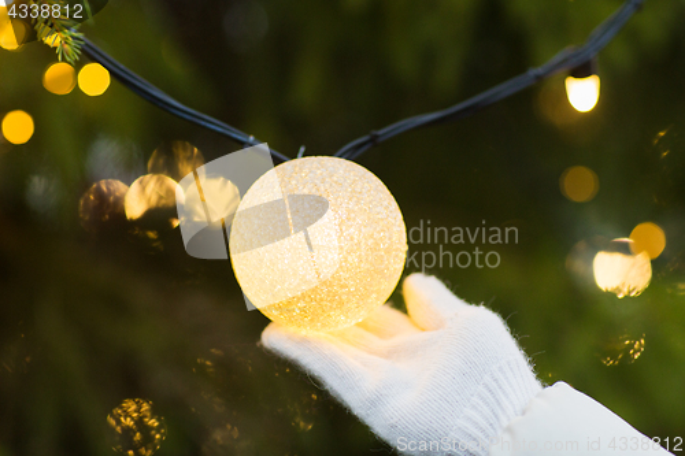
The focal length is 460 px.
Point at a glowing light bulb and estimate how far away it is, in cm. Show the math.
Location: (318, 244)
Endpoints: (236, 277), (399, 211)
Apparent span = √((399 - 236)² + (277 - 211)²) = 176 px
Actual span ≈ 9.4 cm
Depth = focal length · actual span / apparent span = 460 · 9.4 / 176 = 24.6 cm
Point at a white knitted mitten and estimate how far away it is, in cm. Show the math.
Location: (421, 370)
Endpoints: (262, 340), (536, 392)
Apparent span = √((536 - 262)² + (392 - 340)²) = 279 px
Actual span ≈ 16.5 cm
Depth = focal length · actual span / apparent span = 460 · 16.5 / 279 = 27.2 cm
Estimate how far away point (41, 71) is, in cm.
33.6
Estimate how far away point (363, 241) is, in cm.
24.5
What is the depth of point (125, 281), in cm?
35.8
